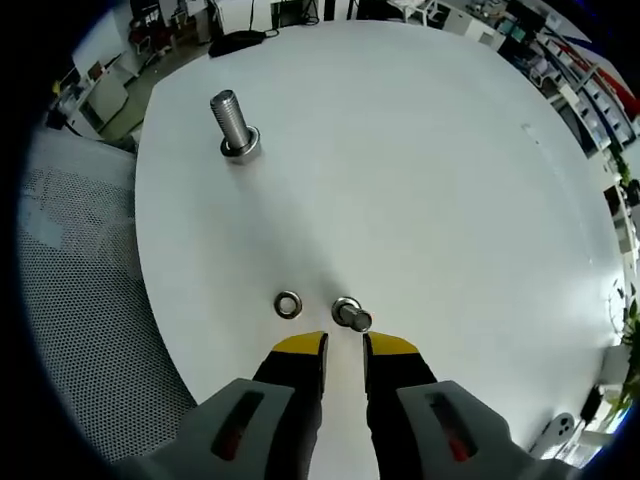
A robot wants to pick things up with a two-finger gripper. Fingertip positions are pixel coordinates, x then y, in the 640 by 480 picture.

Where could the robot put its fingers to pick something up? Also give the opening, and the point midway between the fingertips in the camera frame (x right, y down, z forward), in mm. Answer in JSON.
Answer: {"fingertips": [[218, 139], [249, 113]], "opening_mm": 32, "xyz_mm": [-78, -87, 131]}

